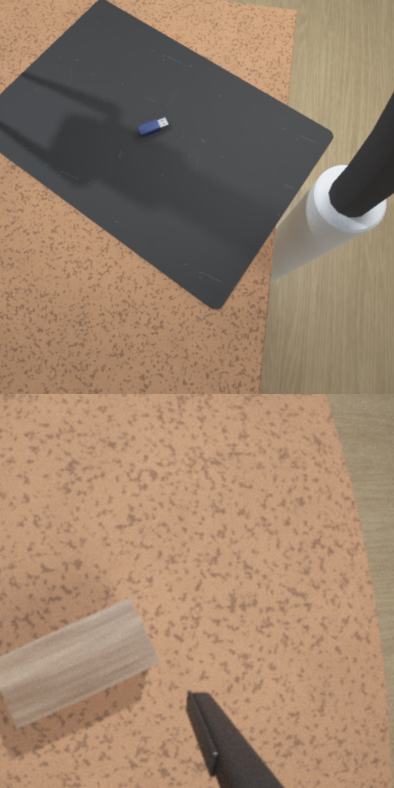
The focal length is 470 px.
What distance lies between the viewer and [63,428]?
269 millimetres

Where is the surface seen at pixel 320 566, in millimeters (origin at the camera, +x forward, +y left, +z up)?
(294, -80, 15)

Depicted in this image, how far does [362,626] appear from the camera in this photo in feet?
0.966

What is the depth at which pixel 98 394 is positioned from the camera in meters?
0.279

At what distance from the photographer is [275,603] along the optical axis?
0.924 feet

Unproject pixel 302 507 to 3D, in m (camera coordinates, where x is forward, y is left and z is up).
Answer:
(0.299, -0.070, 0.054)

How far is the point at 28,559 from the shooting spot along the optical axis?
0.820 ft

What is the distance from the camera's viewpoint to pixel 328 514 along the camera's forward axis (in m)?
0.303

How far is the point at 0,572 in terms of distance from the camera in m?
0.245

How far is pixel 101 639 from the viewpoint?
0.216 metres

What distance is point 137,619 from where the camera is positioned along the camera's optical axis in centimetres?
22.2
